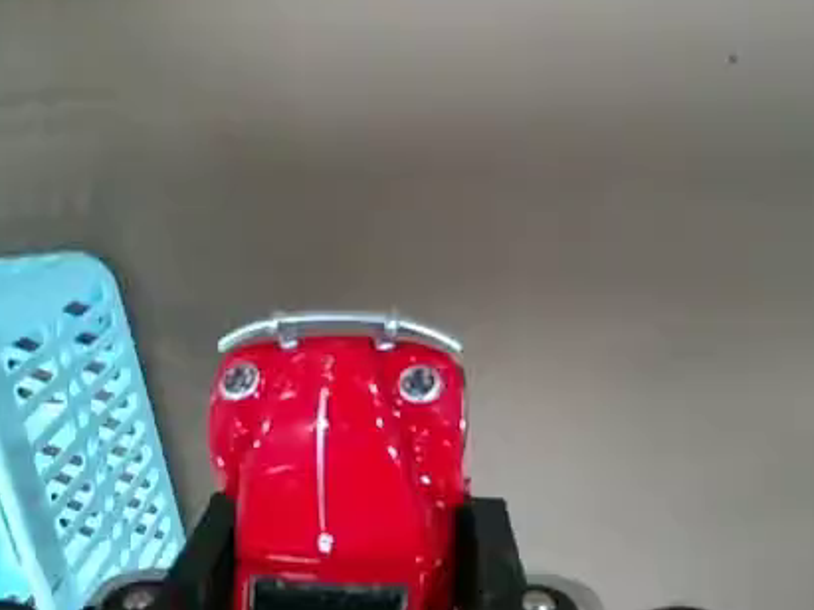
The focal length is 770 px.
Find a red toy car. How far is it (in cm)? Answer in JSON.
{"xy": [335, 406], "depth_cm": 12.9}
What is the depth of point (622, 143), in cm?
42.9
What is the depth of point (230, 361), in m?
0.139
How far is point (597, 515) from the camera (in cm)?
50.6
